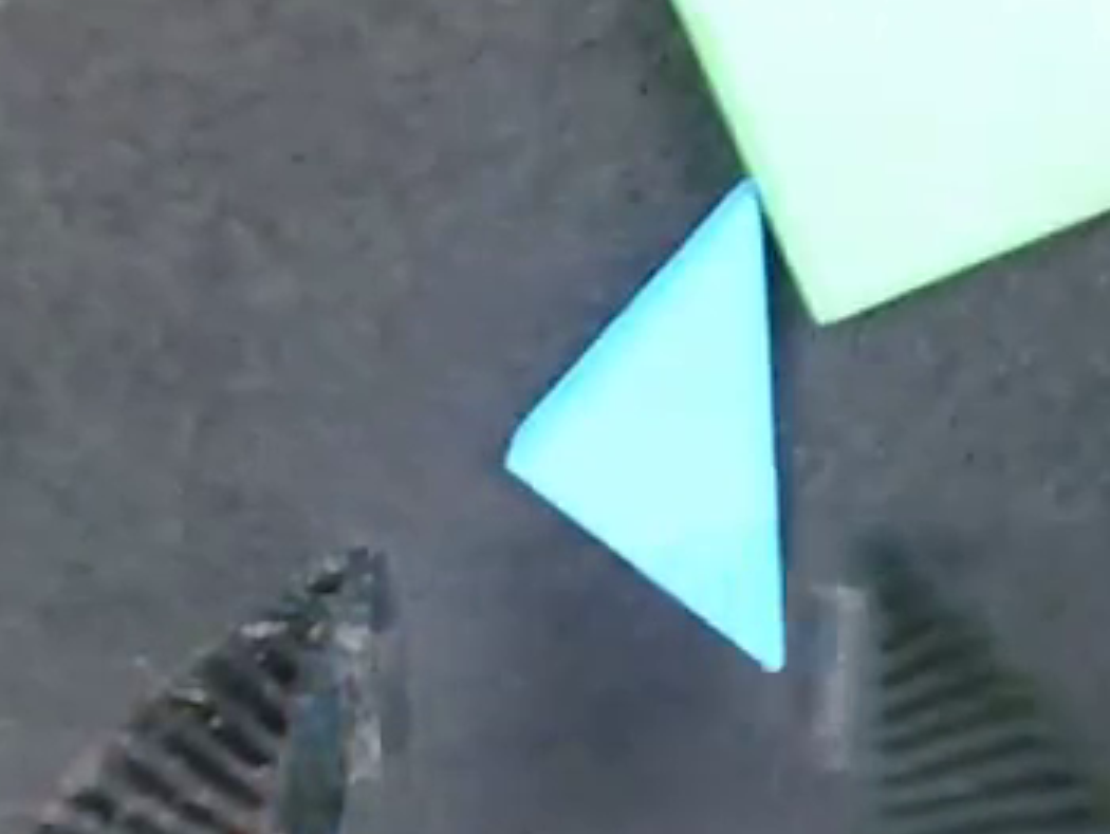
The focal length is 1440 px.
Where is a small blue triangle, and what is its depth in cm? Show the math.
Position in the image: (648, 442)
Edge pixels: (513, 438), (773, 424)
Size in pixels = sqrt((773 - 513)^2 + (438 - 424)^2) = 260 px
Physical size ≈ 2.4 cm
Distance from the camera = focal length * physical size / size in pixels = 1440 * 2.4 / 260 = 13.3 cm
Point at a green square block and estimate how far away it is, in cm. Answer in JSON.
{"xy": [937, 14], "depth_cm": 11.4}
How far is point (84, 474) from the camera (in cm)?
14.1
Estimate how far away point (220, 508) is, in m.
0.14
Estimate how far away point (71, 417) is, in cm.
13.8
